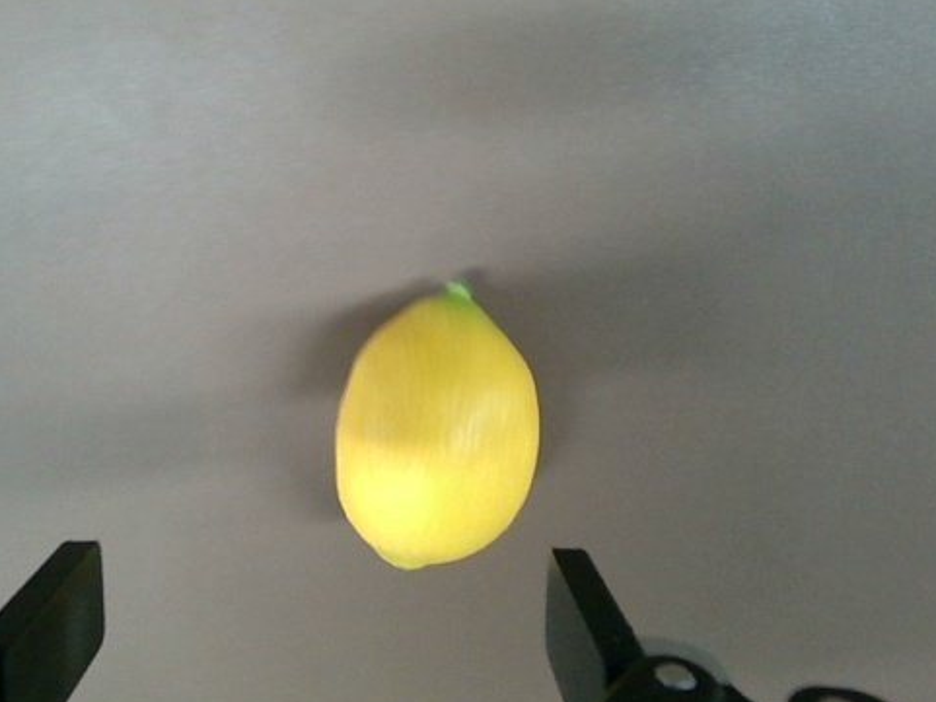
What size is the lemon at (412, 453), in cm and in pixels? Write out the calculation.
Physical size ≈ 7.4 cm
Opposite edges: (343, 509), (527, 362)
Size in the image = √((527 − 343)² + (509 − 362)²) = 236 px
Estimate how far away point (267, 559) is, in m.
0.296
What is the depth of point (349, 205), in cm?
26.0
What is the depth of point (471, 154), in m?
0.255
